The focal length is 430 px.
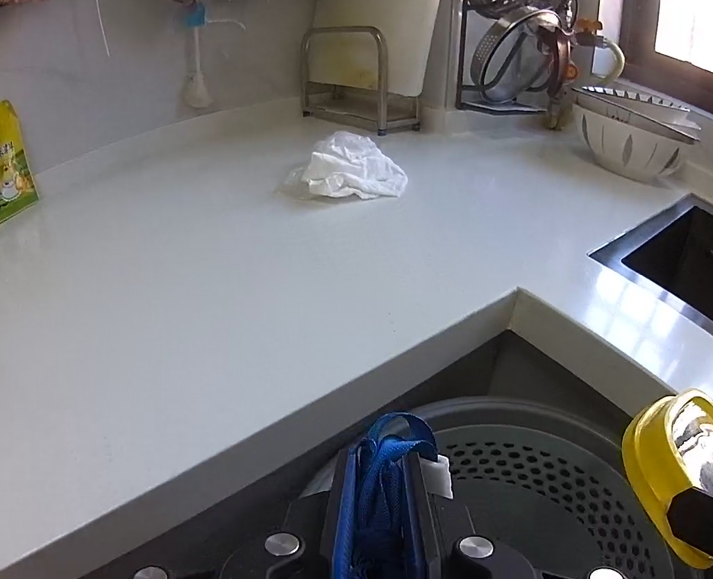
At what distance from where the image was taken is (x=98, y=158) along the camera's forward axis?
0.551 metres

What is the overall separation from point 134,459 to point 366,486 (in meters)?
0.124

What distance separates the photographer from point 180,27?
1.755 ft

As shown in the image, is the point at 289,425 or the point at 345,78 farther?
the point at 345,78

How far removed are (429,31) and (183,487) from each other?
1.866 feet

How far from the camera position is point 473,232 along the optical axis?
1.106 feet

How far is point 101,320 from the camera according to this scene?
0.822 feet

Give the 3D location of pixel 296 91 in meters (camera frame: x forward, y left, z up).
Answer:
(0.718, 0.111, 0.367)

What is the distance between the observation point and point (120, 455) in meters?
0.166

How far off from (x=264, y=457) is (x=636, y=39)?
3.307 ft

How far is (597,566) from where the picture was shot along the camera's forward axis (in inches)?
9.70

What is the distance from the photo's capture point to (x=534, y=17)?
0.477 meters

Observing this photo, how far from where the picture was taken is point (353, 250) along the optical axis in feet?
1.017

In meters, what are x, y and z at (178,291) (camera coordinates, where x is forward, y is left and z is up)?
(0.274, 0.121, 0.002)

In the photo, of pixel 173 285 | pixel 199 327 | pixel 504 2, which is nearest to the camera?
pixel 199 327

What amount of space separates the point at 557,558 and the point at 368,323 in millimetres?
276

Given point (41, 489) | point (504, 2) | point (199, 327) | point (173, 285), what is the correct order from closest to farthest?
1. point (41, 489)
2. point (199, 327)
3. point (173, 285)
4. point (504, 2)

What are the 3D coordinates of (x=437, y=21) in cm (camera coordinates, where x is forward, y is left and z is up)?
(54.1, -11.3, 40.8)

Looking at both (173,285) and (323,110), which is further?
(323,110)

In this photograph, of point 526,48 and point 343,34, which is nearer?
point 526,48

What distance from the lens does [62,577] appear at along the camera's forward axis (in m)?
0.133

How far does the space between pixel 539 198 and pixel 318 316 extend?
0.291 m

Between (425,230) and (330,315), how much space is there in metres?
0.131
